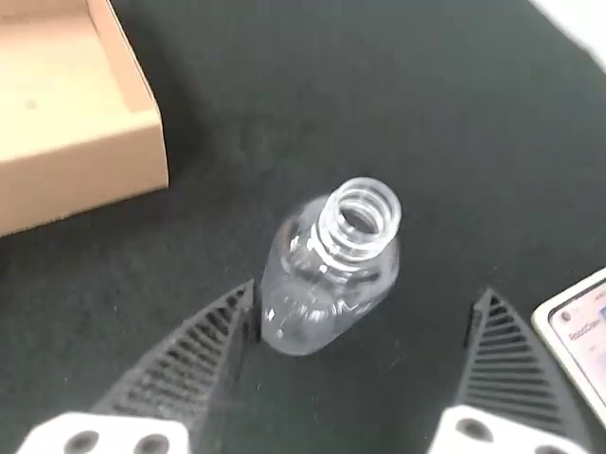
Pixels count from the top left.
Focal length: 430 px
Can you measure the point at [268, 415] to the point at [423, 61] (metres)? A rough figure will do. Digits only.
0.23
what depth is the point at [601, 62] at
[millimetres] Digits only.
310
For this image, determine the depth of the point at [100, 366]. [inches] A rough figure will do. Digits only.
7
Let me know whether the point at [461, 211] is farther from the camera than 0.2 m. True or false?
true
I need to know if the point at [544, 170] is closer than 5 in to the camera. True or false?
false
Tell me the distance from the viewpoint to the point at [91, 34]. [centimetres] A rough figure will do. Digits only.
25
